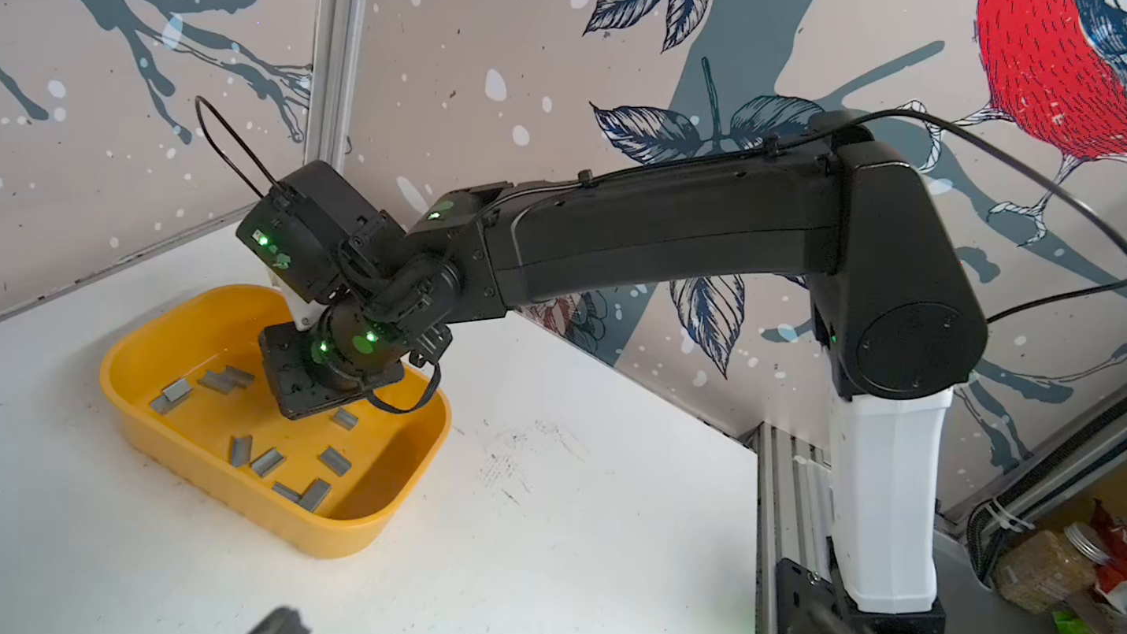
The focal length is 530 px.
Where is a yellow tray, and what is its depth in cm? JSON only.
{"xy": [203, 339], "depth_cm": 47.5}
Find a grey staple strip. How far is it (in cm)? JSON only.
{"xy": [319, 486], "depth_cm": 43.8}
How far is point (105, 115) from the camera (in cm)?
49.4
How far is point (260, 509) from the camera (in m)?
0.378
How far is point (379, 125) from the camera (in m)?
0.736
